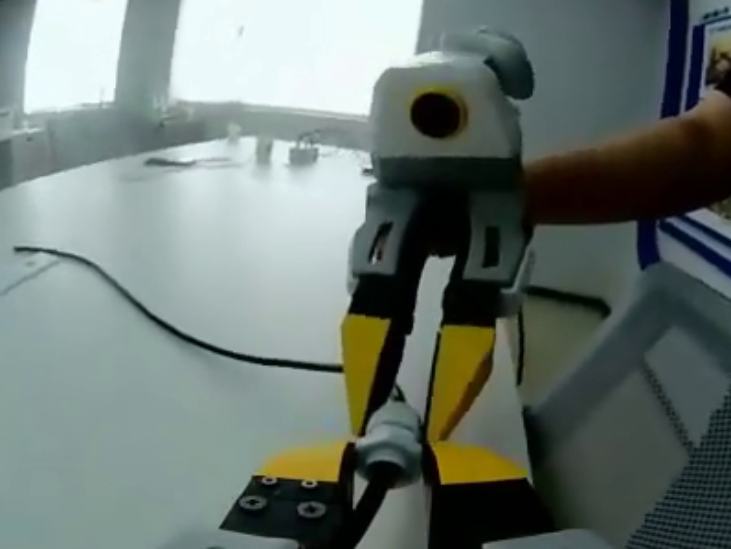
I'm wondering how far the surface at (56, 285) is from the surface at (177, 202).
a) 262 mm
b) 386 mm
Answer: b
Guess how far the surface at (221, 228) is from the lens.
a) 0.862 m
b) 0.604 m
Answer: b
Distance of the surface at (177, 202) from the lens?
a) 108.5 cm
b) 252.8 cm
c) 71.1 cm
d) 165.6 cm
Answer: c
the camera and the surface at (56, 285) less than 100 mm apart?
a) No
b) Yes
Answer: a
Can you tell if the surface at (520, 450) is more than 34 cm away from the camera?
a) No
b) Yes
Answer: a
